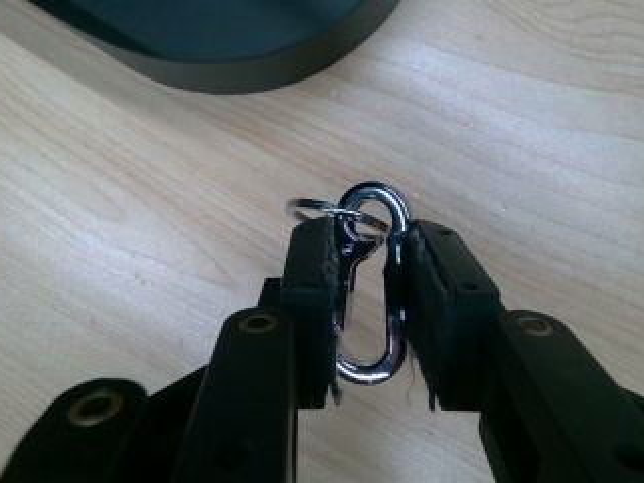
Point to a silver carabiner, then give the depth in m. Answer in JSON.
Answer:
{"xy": [369, 288], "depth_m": 0.161}

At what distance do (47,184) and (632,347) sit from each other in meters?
0.226

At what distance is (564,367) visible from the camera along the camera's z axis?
0.062 meters

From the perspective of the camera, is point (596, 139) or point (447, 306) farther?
point (596, 139)

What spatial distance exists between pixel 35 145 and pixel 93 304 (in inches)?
2.54

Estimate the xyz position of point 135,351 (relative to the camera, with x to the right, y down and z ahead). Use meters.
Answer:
(-0.070, 0.041, 0.166)

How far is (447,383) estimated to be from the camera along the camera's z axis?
0.078 metres

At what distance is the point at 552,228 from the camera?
156mm

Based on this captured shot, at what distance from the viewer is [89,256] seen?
16.7 cm

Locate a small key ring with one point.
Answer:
(333, 212)

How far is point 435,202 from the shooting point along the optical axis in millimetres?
159

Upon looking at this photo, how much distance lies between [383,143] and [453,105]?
2.9 cm

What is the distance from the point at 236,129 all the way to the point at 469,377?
12.3 cm

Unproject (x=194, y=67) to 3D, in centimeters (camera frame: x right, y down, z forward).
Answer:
(-4.0, -5.5, 13.8)

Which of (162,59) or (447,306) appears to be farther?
(162,59)

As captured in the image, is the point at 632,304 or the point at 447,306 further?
the point at 632,304

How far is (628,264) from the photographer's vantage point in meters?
0.154

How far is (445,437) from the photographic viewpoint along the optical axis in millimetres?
159

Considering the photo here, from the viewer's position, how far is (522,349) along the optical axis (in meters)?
0.066
